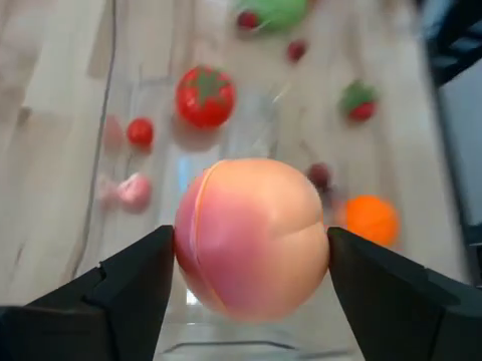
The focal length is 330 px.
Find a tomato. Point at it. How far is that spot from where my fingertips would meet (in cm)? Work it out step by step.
Where the fingertips would meet: at (251, 240), depth ≈ 11.0 cm
Tomato: at (206, 95), depth ≈ 27.5 cm
Forward = object depth - fingertip depth = 27.5 - 11.0 = 16.5 cm
Right of the fingertips ≈ -2.3 cm
Down from the fingertips ≈ -9.3 cm
Total distance = sqrt(forward^2 + right^2 + down^2) = sqrt(16.5^2 + (-2.3)^2 + (-9.3)^2) = 19.1 cm
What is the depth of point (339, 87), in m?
0.382
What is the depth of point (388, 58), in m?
0.420
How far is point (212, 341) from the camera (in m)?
0.257
